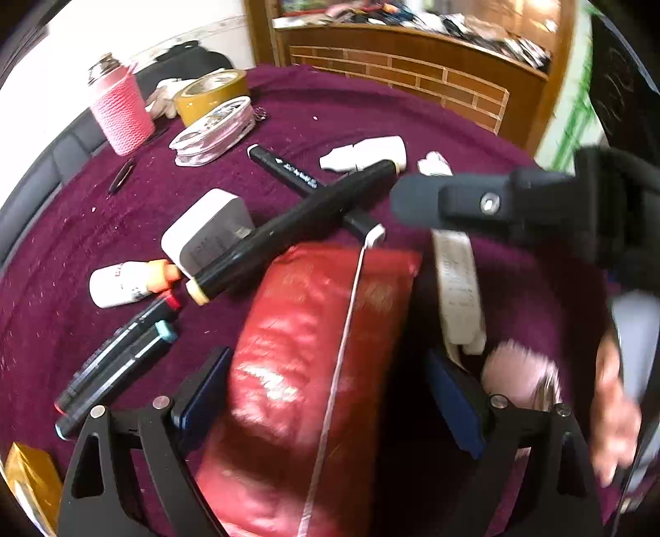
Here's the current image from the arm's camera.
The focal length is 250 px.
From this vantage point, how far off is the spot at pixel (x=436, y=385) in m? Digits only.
0.089
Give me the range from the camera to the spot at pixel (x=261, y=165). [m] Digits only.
0.188
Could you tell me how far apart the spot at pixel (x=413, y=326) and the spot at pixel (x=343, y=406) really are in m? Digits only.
0.062
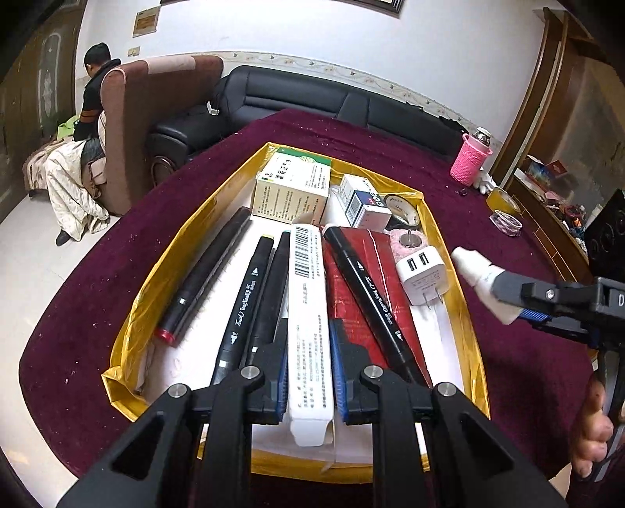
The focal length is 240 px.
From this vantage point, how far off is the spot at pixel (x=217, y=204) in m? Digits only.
0.189
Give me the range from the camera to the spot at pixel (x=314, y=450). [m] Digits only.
0.105
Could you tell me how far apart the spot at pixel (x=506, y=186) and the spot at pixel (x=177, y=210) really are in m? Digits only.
1.861
